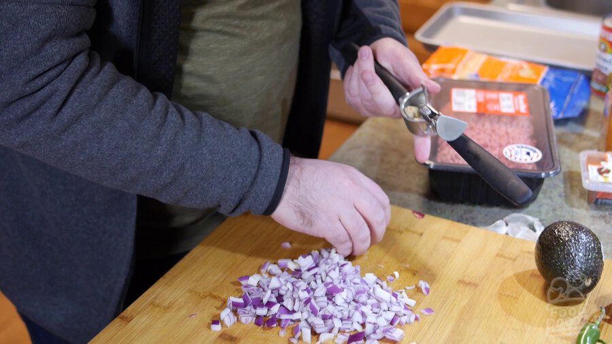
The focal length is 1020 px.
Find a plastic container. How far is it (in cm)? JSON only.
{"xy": [497, 133], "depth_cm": 136.0}
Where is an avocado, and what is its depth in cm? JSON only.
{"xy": [570, 256], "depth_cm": 112.3}
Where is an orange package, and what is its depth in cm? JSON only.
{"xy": [480, 66], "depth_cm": 161.5}
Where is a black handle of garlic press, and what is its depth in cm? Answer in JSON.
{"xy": [492, 170], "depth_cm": 112.2}
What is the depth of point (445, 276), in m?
1.187
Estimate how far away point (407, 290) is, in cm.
116.8
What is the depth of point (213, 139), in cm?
111.1
